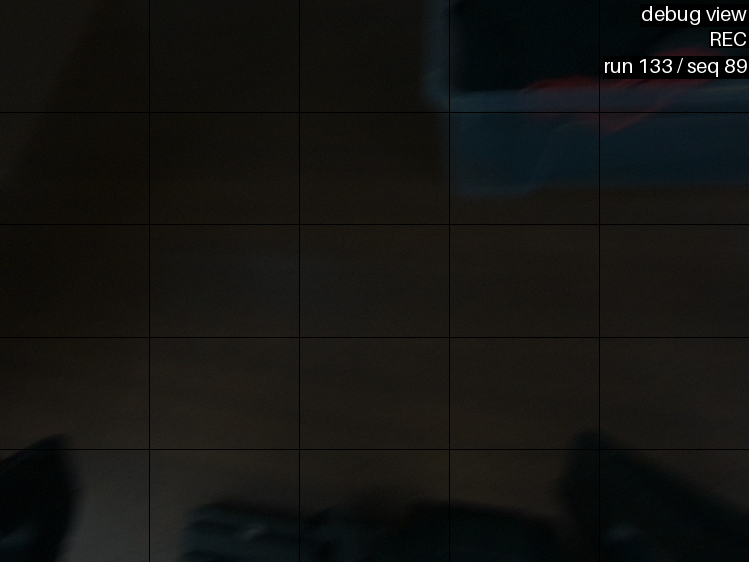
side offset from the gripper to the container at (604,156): Right 226 mm.
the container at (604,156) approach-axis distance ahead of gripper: 339 mm.
